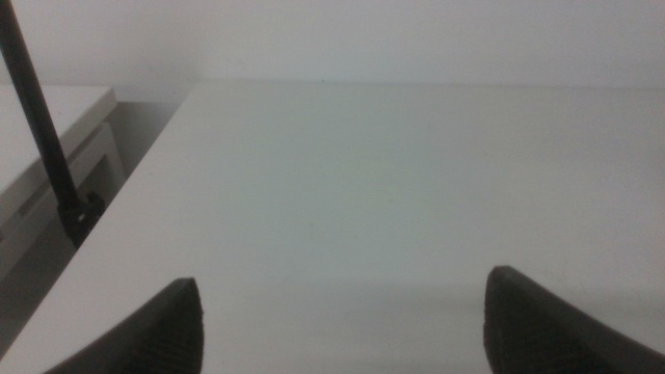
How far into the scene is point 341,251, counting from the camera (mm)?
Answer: Looks like 353 mm.
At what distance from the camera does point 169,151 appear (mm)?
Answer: The depth is 483 mm.
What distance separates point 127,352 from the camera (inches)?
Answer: Estimated at 3.2 in.
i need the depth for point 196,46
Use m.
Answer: The camera is 0.615 m from point 196,46.
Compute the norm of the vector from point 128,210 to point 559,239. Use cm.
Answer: Estimated: 35.0 cm.
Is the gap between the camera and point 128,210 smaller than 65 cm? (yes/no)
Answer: Yes
